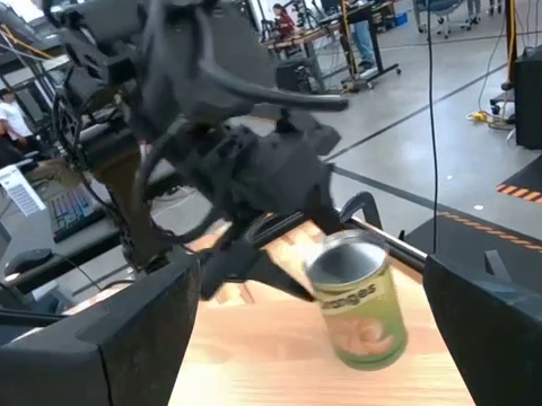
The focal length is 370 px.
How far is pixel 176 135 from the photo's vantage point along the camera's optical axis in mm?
253

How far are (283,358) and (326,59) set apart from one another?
212.70 inches

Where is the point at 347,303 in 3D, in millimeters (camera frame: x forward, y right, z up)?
(278, 59, -78)

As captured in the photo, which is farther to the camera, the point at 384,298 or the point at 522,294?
the point at 384,298

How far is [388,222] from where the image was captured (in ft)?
7.098

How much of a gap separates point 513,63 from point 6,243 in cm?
293.1

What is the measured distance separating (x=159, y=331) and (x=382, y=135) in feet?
11.394

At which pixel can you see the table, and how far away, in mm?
(252, 350), 374 mm

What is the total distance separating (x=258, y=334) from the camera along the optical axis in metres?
0.388

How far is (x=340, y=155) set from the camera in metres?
3.276

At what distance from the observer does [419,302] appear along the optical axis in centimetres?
35.3

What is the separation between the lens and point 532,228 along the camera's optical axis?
1703 mm

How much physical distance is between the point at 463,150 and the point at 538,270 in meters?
1.310

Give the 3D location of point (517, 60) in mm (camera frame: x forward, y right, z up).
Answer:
(2103, 1464, 847)

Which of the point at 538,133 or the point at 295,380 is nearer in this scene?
the point at 295,380

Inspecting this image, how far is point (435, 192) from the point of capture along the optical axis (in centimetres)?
219.2

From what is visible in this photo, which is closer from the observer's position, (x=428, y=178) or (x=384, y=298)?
(x=384, y=298)

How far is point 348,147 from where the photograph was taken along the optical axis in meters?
3.339
